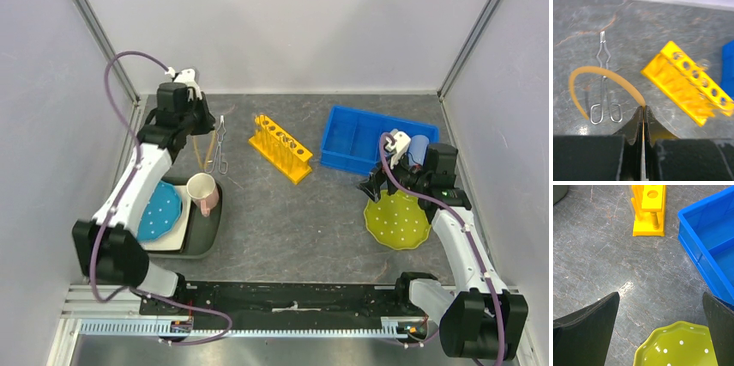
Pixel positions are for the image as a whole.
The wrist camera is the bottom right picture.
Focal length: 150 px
**Question:** Are my finger tips less than 44 cm off from the blue bin at (719, 237)?
**Answer:** yes

